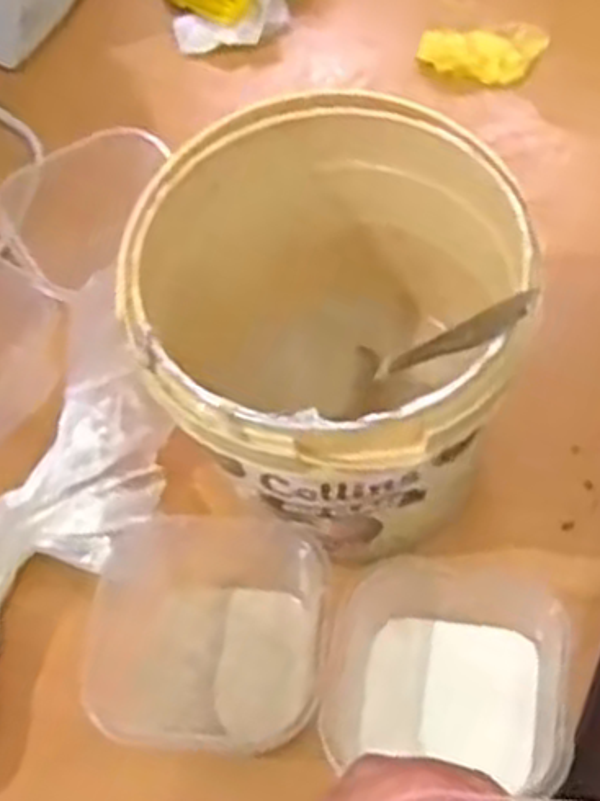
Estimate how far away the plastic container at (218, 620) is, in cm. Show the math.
Edge pixels: (86, 636), (322, 636)
Actual size ≈ 8.5 cm
Size in the image = 322 − 86 = 236 px
Focal length ≈ 1130 px
Depth = focal length × actual size / size in the image = 1130 × 8.5 / 236 = 40.7 cm
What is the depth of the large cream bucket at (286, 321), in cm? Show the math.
Edge pixels: (338, 90), (341, 562)
Actual size ≈ 16.6 cm
Size in the image = √((341 − 338)² + (562 − 90)²) = 472 px
Depth = focal length × actual size / size in the image = 1130 × 16.6 / 472 = 39.7 cm
